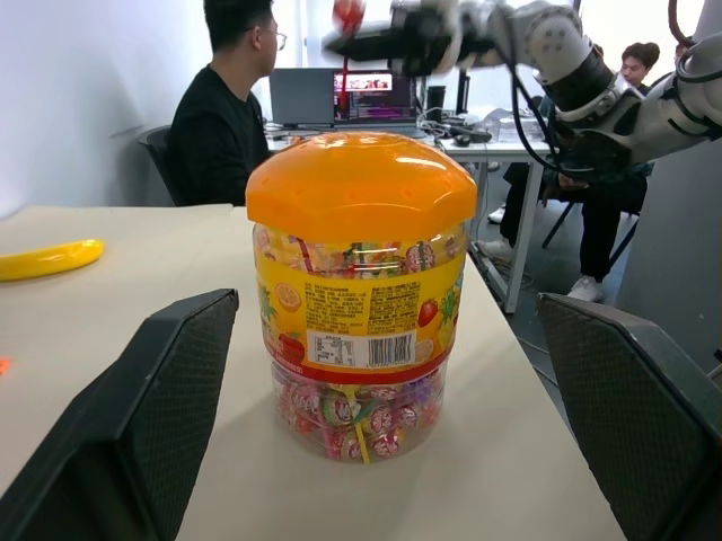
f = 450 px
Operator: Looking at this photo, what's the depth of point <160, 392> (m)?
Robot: Roughly 0.063 m from the viewpoint.
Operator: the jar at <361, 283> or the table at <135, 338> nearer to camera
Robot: The nearer one is the table.
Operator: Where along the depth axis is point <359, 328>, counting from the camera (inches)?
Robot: Depth: 9.6 in.
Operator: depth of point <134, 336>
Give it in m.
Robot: Roughly 0.070 m from the viewpoint.
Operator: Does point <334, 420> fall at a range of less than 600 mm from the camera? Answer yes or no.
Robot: Yes.
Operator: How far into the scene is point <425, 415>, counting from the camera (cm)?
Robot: I'd estimate 28.7 cm.
